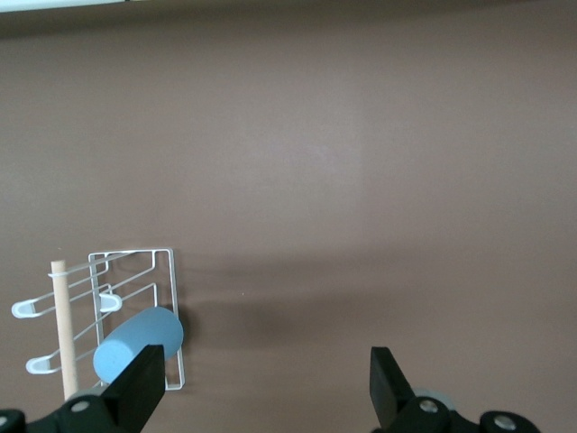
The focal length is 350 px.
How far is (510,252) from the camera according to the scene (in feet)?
1.718

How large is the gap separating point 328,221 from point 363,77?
22.1 centimetres

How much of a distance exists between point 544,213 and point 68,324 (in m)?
0.652

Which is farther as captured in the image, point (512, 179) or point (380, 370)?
point (512, 179)

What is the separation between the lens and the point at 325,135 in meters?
0.524

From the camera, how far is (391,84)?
0.515 m

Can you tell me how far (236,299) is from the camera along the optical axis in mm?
547

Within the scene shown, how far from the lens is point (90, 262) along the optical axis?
1.684ft

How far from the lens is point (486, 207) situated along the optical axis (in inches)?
20.51

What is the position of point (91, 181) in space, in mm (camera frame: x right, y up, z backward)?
(-314, 61, -545)

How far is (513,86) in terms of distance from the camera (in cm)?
50.7

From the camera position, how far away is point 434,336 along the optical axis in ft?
1.762

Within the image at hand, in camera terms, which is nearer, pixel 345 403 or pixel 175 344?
pixel 175 344

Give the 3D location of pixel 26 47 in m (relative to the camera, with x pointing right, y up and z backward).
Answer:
(-0.408, 0.267, -0.535)

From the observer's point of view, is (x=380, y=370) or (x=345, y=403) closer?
(x=380, y=370)

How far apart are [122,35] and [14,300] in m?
0.458

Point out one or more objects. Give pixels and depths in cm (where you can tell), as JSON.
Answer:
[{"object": "cup", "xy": [137, 345]}, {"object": "wooden rod", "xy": [59, 325], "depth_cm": 38.1}, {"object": "rack", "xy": [171, 284], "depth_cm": 54.9}]

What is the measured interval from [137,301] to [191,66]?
1.235ft
